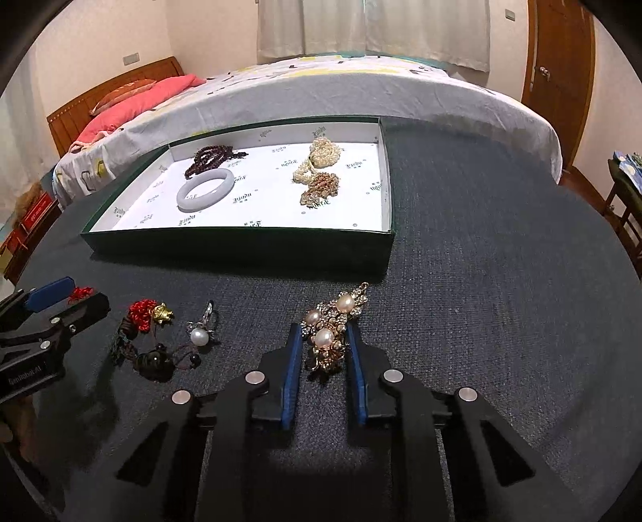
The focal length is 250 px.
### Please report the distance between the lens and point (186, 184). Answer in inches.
approx. 9.4 in

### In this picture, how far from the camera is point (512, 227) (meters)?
approx. 0.173 m

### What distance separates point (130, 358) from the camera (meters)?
approx. 0.121 m

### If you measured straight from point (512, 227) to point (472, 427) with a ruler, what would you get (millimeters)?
approx. 198 mm

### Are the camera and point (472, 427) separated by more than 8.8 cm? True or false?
false

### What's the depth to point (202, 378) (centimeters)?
approx. 11.6 cm

